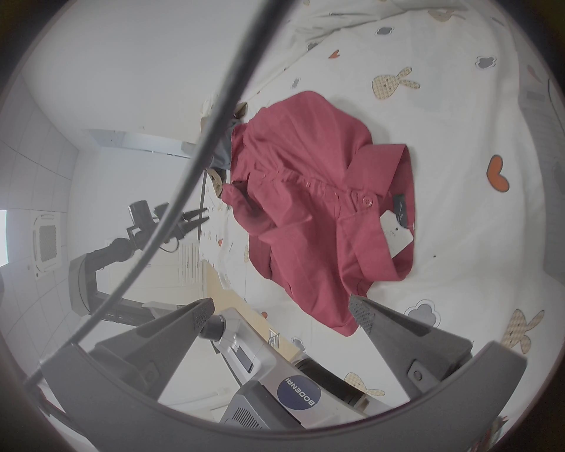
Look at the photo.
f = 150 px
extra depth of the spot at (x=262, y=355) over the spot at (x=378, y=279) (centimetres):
14.6
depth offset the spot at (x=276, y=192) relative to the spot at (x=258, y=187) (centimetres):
-6.6
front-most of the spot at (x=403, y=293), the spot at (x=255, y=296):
spot at (x=403, y=293)
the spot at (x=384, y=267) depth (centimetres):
14.1
